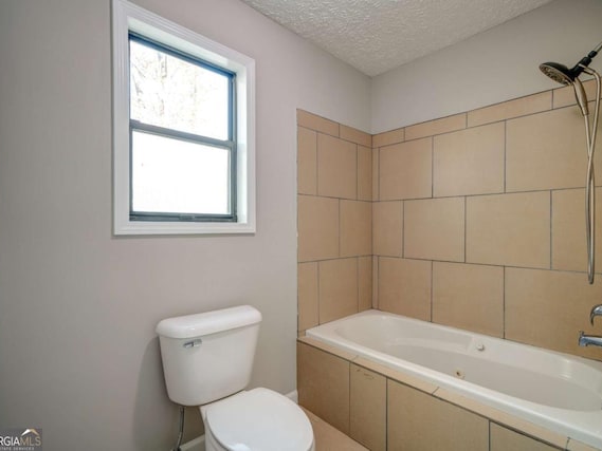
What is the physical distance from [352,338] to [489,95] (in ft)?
6.44

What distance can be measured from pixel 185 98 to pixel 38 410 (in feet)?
5.11

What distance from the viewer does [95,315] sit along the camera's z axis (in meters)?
1.30

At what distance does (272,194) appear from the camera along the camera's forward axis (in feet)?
6.28

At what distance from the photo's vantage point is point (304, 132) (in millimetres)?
2089

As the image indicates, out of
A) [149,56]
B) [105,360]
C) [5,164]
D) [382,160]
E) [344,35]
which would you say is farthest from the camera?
[382,160]

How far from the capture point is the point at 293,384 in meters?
2.03

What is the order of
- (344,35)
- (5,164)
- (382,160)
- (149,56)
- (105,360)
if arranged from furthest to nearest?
(382,160), (344,35), (149,56), (105,360), (5,164)

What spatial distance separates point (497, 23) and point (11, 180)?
2.71m

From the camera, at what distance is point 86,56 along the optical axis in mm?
1264

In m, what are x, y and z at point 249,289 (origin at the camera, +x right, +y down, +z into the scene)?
(-0.31, 0.39, 1.80)

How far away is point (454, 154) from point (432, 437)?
1.74m

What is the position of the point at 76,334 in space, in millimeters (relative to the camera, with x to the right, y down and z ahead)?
(-918, 447, 1252)

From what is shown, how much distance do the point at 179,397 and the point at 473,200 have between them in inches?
82.6

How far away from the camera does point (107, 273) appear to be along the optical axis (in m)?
1.32

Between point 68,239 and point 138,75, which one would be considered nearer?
point 68,239

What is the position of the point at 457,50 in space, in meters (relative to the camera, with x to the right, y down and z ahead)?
(1.12, -1.26, 2.07)

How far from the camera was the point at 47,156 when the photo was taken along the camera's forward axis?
1.19m

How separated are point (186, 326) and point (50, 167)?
33.1 inches

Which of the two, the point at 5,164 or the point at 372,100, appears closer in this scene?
the point at 5,164

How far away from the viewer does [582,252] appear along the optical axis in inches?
62.2

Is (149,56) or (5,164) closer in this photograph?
(5,164)

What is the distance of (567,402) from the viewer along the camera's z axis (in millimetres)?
1508
